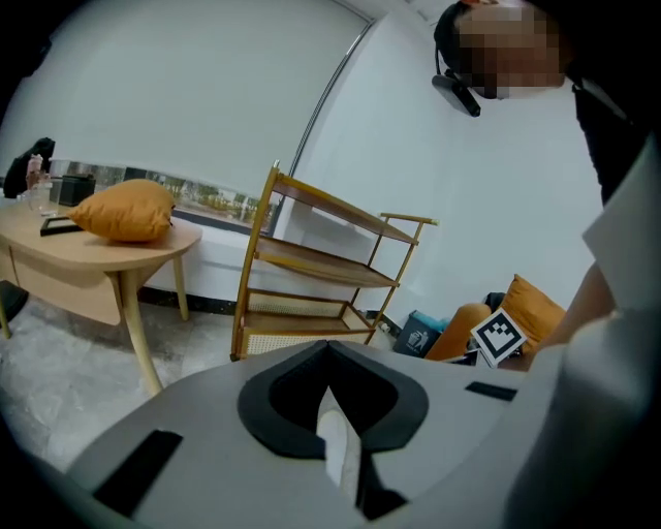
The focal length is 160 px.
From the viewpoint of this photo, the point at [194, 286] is 60 cm away.
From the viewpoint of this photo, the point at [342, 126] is 63 cm away.
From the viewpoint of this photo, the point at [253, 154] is 65 cm away.
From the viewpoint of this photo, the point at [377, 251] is 101 cm away.
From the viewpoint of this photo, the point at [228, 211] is 77 cm away.
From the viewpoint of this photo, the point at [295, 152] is 74 cm away.
